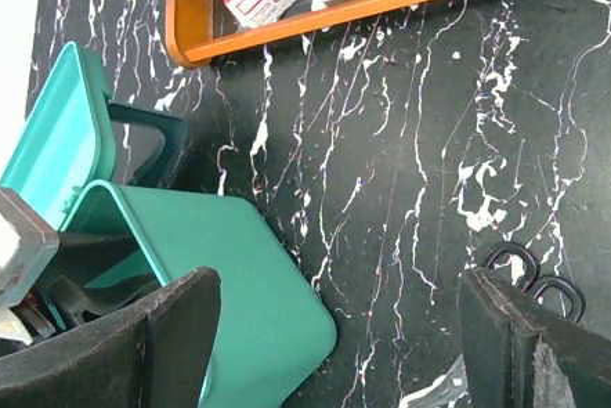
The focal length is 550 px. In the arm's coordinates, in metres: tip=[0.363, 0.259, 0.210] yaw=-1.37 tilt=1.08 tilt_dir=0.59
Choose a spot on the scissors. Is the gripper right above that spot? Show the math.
Scissors: pixel (542, 285)
Spot straight below the gripper: (538, 264)
Error right in the picture ≈ 0.002 m
Error up in the picture ≈ -0.012 m
Picture right, in the arm's axes = (cos(yaw), sin(yaw)) = (cos(-1.37), sin(-1.37)) = (0.199, -0.980)
Picture up, in the arm's axes = (-sin(yaw), cos(yaw)) = (0.980, 0.199)
Move = error right · picture right + error up · picture up = 0.002 · (0.199, -0.980) + (-0.012) · (0.980, 0.199) = (-0.011, -0.004) m
Target = tip + move = (0.363, 0.259) + (-0.011, -0.004) = (0.352, 0.255) m
Distance to move = √((-0.011)² + (-0.004)²) = 0.012 m
Lined up (within 0.02 m)? 0.012 < 0.02, so yes
